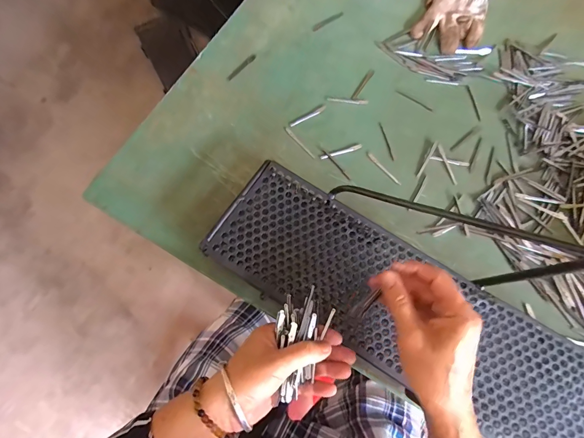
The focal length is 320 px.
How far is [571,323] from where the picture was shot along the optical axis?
431 mm

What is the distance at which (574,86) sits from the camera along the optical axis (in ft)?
1.77

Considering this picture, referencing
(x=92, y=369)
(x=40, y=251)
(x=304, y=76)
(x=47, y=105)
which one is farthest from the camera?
(x=47, y=105)

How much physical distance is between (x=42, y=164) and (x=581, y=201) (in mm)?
1596

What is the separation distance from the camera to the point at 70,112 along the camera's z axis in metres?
1.23

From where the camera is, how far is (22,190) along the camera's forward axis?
1.06 m

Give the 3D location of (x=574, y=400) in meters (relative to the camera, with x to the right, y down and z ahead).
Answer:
(0.309, 0.198, 0.349)

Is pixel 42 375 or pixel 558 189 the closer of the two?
pixel 558 189

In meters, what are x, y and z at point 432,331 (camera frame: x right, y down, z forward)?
(0.118, 0.095, 0.269)

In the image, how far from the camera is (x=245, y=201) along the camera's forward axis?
1.315 ft

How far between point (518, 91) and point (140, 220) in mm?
638

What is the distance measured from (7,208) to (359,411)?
128.4 cm

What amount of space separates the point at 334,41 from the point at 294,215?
0.35 metres

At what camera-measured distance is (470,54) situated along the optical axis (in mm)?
556

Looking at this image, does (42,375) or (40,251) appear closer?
(42,375)

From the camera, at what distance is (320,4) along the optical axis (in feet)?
1.90

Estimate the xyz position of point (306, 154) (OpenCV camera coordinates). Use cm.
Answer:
(2.3, -10.0, 49.4)

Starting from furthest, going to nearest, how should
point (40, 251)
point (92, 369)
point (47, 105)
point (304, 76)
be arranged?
point (47, 105) > point (40, 251) > point (92, 369) > point (304, 76)

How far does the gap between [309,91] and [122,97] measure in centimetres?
108.5

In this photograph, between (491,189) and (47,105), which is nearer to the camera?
(491,189)

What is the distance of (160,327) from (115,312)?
0.14 metres

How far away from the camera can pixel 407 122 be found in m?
0.52

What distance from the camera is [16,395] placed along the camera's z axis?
94.7cm
